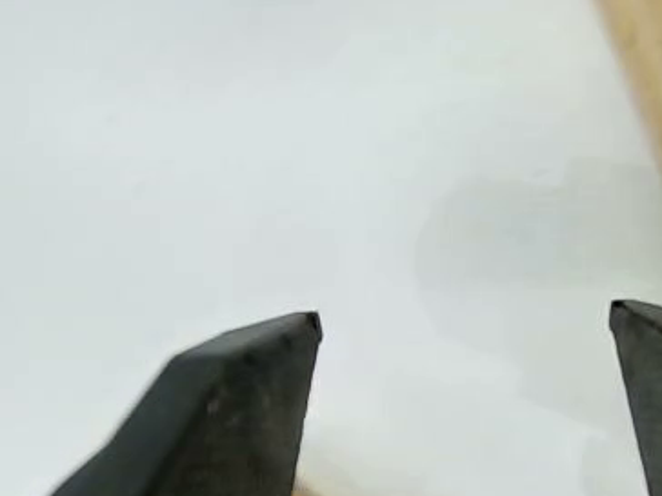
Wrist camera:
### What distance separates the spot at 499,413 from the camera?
It's roughly 10.9 cm from the lens.

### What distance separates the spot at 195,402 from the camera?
It's about 6.6 cm away.

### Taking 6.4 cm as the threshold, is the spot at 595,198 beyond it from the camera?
Yes

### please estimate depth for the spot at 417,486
Estimated at 12.0 cm.

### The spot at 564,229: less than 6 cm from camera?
No

